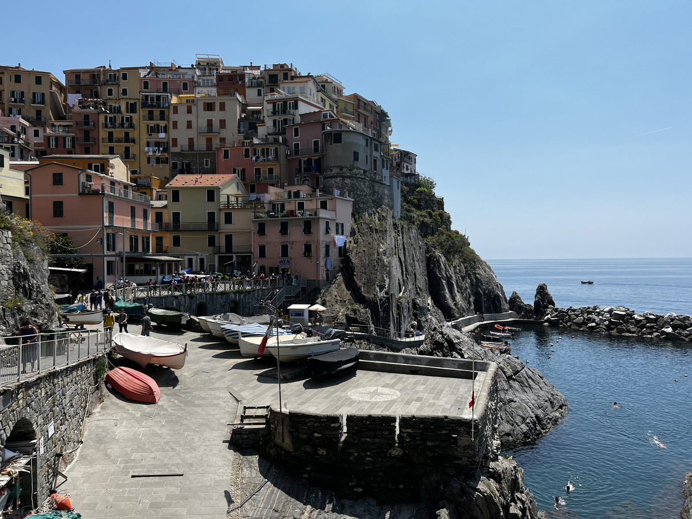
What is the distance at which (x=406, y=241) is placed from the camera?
65938 mm

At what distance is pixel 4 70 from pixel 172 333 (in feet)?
246

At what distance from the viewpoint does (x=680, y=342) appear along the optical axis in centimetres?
6856

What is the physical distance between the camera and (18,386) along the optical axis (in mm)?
11141

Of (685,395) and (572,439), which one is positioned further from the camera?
(685,395)

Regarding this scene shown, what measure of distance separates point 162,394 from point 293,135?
51.0 metres

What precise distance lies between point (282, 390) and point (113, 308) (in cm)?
1728

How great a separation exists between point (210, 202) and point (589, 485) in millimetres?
43901

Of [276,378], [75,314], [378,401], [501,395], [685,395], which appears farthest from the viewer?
[685,395]

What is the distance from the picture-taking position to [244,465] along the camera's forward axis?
43.7 feet

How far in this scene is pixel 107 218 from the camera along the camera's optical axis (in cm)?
4109

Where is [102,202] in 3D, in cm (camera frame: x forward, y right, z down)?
(4044, -1960, -463)

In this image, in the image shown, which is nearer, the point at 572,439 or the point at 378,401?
the point at 378,401

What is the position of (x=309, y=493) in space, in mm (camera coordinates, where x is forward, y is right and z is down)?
(12734, -930, 5952)

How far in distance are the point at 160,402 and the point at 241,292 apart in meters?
26.0

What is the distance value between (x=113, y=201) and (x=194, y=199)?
13.3 meters

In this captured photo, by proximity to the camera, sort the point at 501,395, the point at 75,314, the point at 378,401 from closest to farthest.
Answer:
1. the point at 378,401
2. the point at 75,314
3. the point at 501,395

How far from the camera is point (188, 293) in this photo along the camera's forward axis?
37.7m

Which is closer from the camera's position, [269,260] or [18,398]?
[18,398]

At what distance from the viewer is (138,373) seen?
1725 cm

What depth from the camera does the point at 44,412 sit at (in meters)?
12.2

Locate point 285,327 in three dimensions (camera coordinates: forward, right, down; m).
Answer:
(26.31, -3.16, 3.59)

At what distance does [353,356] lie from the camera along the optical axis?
1812cm
